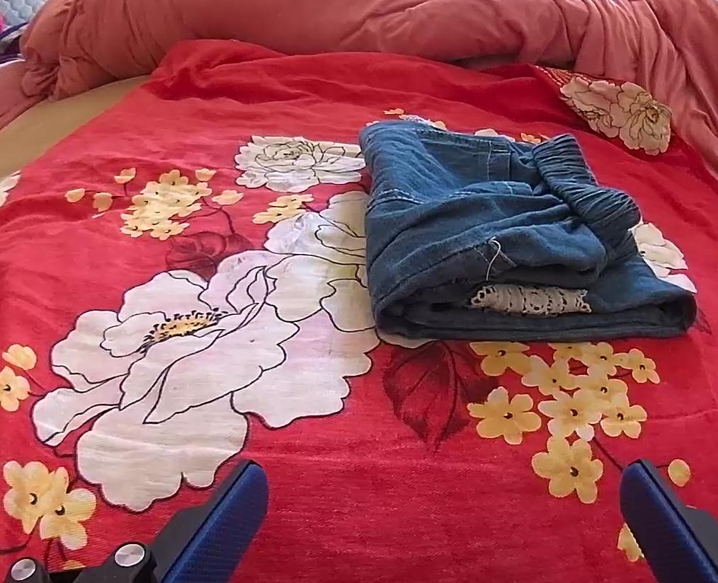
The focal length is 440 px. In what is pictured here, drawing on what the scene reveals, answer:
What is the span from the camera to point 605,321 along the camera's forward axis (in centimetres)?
19.8

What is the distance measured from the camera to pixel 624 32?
48.9cm

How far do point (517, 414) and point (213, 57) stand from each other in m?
0.576

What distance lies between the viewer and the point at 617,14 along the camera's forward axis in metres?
0.487

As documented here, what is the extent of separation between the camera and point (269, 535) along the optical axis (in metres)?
0.116

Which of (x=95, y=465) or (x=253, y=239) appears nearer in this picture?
(x=95, y=465)

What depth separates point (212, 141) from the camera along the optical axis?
0.368 m

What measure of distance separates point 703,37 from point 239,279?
74.0 cm

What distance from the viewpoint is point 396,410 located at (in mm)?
154

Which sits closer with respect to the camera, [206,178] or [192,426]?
[192,426]

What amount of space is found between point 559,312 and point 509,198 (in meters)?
0.061

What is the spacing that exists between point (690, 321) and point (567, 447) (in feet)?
0.447

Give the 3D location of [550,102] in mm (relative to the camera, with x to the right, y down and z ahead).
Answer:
(249, -270, 523)

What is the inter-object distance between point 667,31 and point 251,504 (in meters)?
0.824

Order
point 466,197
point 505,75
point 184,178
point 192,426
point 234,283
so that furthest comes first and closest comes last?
1. point 505,75
2. point 184,178
3. point 234,283
4. point 466,197
5. point 192,426

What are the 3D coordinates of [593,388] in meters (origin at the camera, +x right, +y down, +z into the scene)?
(0.102, 0.041, 0.168)

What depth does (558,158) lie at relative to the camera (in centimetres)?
25.1

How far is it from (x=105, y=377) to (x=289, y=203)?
17.1cm

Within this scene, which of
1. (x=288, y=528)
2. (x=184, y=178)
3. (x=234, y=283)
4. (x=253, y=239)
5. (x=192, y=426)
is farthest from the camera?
(x=184, y=178)

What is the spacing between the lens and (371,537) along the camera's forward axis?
11.8 centimetres

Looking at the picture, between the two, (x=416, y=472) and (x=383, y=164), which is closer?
(x=416, y=472)

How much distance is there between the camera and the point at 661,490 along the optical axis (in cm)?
7.2

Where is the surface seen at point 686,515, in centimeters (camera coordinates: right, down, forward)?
(6.6, 4.5, 6.2)
